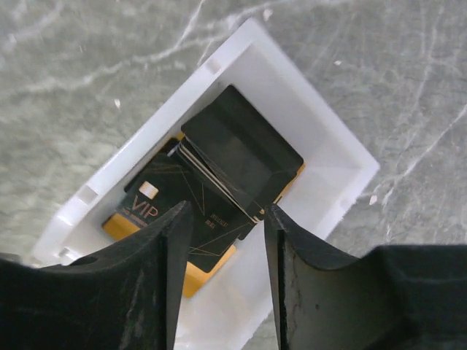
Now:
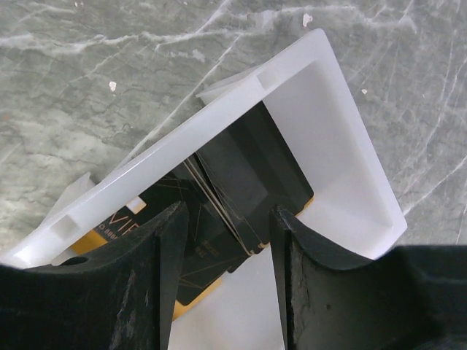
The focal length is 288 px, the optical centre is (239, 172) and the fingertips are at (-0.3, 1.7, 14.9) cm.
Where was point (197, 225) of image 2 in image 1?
[203, 201]
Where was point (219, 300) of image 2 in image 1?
[236, 265]
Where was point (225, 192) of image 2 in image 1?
[221, 170]
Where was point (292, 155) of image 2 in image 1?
[274, 129]
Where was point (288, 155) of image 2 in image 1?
[270, 130]
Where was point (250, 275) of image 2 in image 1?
[259, 241]
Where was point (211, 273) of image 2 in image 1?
[224, 242]
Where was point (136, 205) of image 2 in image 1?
[150, 192]
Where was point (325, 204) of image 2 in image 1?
[316, 169]
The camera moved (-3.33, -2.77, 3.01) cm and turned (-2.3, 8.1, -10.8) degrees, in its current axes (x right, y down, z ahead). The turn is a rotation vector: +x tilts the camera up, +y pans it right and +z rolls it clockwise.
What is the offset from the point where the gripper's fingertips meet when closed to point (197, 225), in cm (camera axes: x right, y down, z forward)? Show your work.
In image 1: (203, 201)
Lens distortion: small
Without the rotation = (203, 201) rotated by (2.3, -8.1, 10.8) degrees = (157, 179)
Shift in y = 179 - 225 = -46 px
Pixels from centre = 179 - 172 = 7 px
Depth = (focal length * move down - pixels from centre * move ahead) / shift = (288 * (-2.77) - 7 * 3.01) / (-46) = (-797.76 - 21.07) / (-46) = -818.83 / (-46) = 17.8 cm
Right of the camera = (x - centre x) * depth / focal length = (197 - 239) * 17.8 / 288 = -2.6 cm
Down from the camera = (y - centre y) * depth / focal length = (225 - 172) * 17.8 / 288 = 3.3 cm
Offset = (right, down, depth) - fingertips = (-2.6, 3.3, 17.8) - (-0.3, 1.7, 14.9) = (-2.3, 1.6, 2.9) cm
If I closed now, would that point be between the fingertips? no
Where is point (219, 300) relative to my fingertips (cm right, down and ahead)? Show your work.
In image 1: (236, 265)
Lens distortion: small
Without the rotation = (236, 265) rotated by (2.3, -8.1, 10.8) degrees = (179, 248)
Shift in y = 248 - 300 = -52 px
Pixels from centre = 248 - 172 = 76 px
Depth = (focal length * move down - pixels from centre * move ahead) / shift = (288 * (-2.77) - 76 * 3.01) / (-52) = (-797.76 - 228.76) / (-52) = -1026.52 / (-52) = 19.7 cm
Right of the camera = (x - centre x) * depth / focal length = (219 - 239) * 19.7 / 288 = -1.4 cm
Down from the camera = (y - centre y) * depth / focal length = (300 - 172) * 19.7 / 288 = 8.8 cm
Offset = (right, down, depth) - fingertips = (-1.4, 8.8, 19.7) - (-0.3, 1.7, 14.9) = (-1.1, 7.1, 4.8) cm
If I closed now, would that point be between the fingertips? no
